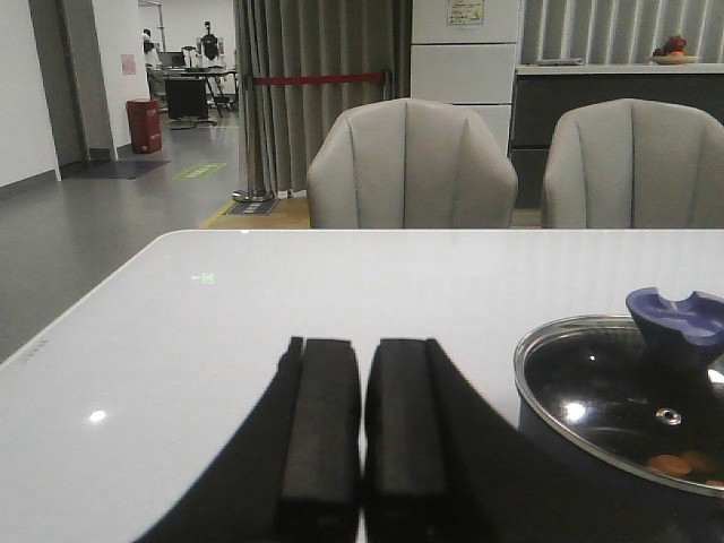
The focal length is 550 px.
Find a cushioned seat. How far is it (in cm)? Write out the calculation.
Position in the image: (405, 163)
Edges: (312, 163), (509, 163)
Span in the image = 509 - 312 = 197 px
Real span ~ 44.2 cm
Distance from the camera = focal length * real span / span in the image = 550 * 44.2 / 197 = 123.4 cm
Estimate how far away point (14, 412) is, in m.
0.45
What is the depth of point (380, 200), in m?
1.34
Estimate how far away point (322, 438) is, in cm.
8.4
